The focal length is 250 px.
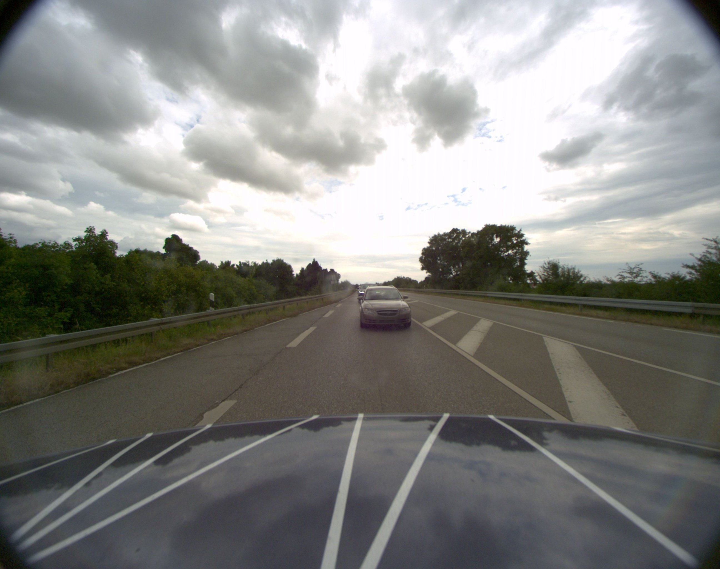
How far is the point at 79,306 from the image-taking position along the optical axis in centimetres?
1262

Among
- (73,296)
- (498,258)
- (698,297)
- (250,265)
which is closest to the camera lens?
(698,297)

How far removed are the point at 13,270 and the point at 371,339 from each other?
60.0ft

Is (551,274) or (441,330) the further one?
(551,274)

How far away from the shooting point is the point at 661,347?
19.5 ft

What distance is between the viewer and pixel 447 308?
51.7 ft

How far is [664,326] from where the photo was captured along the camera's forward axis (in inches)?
309

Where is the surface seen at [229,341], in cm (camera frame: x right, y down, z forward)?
(-405, 165, 779)

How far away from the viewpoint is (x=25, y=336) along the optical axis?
10018mm

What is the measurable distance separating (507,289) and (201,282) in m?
24.5

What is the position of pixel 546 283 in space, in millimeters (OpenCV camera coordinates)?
(11253, -214, 15349)

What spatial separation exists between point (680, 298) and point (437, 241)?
1199 inches

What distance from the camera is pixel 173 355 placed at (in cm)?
604

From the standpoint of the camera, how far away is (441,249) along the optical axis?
119 ft

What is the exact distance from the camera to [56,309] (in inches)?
469

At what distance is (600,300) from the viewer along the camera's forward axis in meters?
12.2

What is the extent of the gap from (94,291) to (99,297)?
920 millimetres

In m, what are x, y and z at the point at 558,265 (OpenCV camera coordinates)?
(11.78, -1.29, 15.10)

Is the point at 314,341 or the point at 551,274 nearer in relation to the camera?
the point at 314,341

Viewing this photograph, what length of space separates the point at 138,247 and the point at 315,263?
33932 mm

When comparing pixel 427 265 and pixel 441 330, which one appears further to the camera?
pixel 427 265

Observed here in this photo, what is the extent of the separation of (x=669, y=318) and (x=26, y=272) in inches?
1033

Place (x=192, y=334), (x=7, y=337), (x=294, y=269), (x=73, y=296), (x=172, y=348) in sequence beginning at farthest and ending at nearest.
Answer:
(x=294, y=269) → (x=73, y=296) → (x=7, y=337) → (x=192, y=334) → (x=172, y=348)
